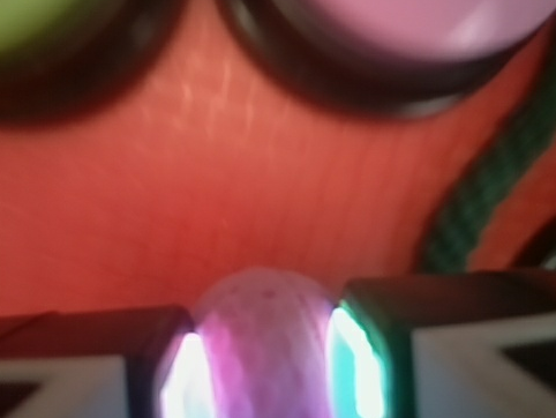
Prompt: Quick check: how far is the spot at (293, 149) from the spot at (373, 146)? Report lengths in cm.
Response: 2.2

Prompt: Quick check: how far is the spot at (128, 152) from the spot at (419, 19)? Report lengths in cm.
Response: 7.3

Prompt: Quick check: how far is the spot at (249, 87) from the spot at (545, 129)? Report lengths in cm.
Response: 8.0

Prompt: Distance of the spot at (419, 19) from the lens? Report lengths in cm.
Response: 6.8

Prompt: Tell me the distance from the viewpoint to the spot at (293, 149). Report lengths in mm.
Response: 102

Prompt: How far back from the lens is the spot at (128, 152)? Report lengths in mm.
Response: 96

